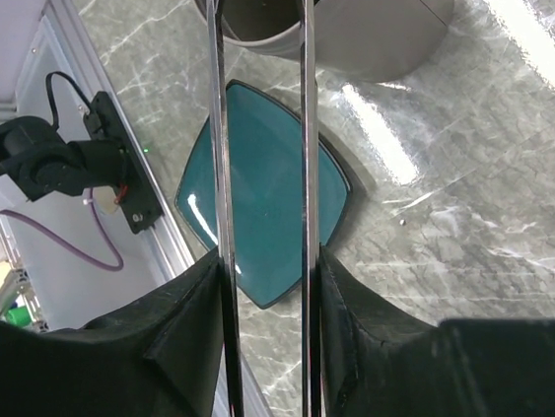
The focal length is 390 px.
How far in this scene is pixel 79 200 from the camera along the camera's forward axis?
2.089ft

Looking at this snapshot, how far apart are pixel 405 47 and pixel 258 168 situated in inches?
6.99

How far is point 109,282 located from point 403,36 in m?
0.559

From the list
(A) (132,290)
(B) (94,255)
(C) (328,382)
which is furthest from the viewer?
(B) (94,255)

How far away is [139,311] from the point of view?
8.5 cm

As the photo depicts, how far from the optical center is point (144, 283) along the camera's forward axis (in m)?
0.559

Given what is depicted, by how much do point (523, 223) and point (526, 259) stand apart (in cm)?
2.6

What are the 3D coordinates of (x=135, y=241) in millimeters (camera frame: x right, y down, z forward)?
(-202, 46, 557)

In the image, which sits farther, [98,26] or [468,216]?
[98,26]

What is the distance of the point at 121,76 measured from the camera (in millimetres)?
520

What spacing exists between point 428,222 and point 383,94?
0.358 ft

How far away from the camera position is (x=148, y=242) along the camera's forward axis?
539mm

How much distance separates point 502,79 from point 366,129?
10.5 centimetres

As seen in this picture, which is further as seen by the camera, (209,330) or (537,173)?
(537,173)

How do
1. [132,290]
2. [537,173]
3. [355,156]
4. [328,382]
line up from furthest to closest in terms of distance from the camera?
[132,290] → [355,156] → [537,173] → [328,382]

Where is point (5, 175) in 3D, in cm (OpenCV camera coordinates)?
(-28.4, -3.4, 40.6)

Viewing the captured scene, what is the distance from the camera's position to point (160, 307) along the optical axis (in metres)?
0.086

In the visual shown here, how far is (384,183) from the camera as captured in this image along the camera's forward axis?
0.323 metres

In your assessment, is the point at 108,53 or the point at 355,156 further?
the point at 108,53

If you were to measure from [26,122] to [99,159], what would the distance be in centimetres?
8.6

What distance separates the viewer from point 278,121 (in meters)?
0.353

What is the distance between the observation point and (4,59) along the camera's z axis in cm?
65.8

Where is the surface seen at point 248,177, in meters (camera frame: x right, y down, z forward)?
(-0.029, -0.031, 0.392)
